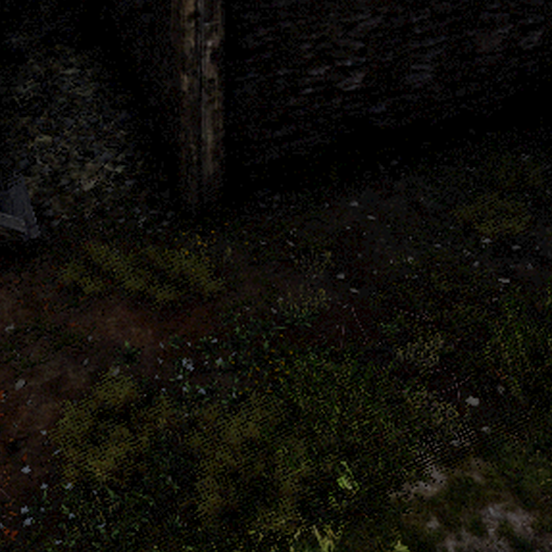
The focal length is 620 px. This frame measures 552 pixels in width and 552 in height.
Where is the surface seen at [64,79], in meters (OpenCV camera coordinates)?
(-3.43, -3.15, 9.26)

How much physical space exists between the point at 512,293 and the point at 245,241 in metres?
2.69

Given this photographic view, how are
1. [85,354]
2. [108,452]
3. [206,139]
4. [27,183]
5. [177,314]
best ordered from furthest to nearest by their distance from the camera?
1. [27,183]
2. [206,139]
3. [177,314]
4. [85,354]
5. [108,452]

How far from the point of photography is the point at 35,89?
9.11 m

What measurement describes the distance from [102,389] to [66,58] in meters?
6.88

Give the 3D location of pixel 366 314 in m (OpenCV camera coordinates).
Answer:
(0.79, 0.35, 6.20)

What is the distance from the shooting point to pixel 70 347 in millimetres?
5805

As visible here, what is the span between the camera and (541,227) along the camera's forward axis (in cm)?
724

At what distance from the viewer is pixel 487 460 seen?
16.1 ft

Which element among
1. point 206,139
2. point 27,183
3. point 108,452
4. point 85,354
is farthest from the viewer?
point 27,183

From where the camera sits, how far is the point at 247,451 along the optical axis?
193 inches

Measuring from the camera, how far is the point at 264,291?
6420 millimetres

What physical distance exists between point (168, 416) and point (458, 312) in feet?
9.54

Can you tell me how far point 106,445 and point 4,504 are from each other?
0.88m

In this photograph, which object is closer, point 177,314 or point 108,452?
point 108,452

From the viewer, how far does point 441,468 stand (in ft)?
16.1

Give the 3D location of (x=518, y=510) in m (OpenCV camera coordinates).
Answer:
(1.53, 1.55, 4.57)

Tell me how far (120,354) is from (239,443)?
1.68 metres

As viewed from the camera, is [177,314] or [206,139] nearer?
[177,314]

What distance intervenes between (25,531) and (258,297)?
3.07 m

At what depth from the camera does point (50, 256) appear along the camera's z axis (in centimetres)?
672

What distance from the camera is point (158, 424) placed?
5.04 m
